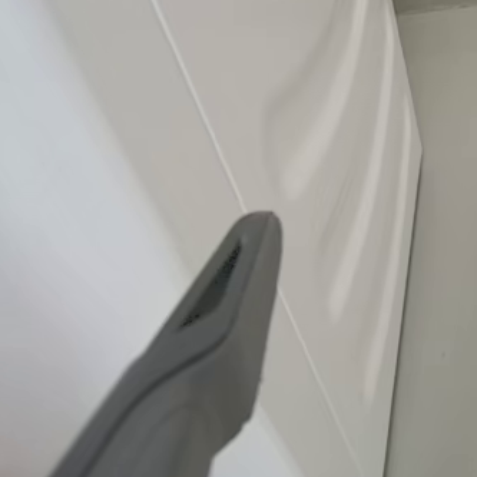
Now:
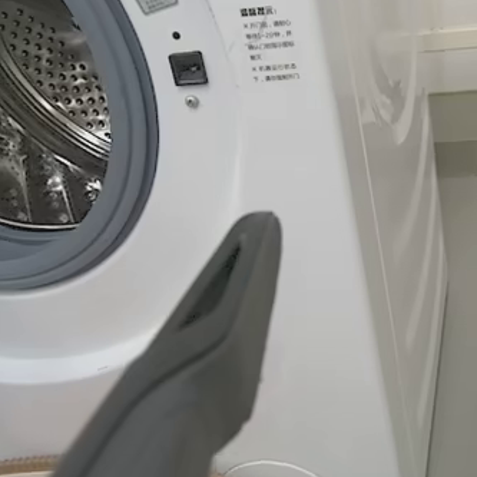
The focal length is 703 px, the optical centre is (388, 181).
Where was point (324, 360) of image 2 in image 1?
hidden
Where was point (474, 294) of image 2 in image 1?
[455, 174]
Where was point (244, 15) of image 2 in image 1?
out of view
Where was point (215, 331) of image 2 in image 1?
on the gripper
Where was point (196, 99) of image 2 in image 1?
out of view
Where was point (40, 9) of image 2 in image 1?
out of view
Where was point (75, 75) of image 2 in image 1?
out of view
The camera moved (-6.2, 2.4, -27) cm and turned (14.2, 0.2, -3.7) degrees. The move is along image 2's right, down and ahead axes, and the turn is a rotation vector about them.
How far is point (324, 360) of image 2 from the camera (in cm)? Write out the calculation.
In image 1: hidden, so can't triangulate
Depth: about 55.3 cm
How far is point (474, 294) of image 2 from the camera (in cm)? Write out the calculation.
In image 1: (455, 174)
Lens distortion: small
Without the rotation = (455, 174) rotated by (-14.2, -0.2, 3.7) degrees = (449, 356)
Disparity in y = 356 - 294 = 62 px
Pixels from centre = 356 - 181 = 175 px
Depth = (focal length * move down - pixels from centre * move ahead) / disparity = (703 * 2.4 - 175 * (-27)) / 62 = (1687.2 - (-4725)) / 62 = 6412.2 / 62 = 103.4 cm
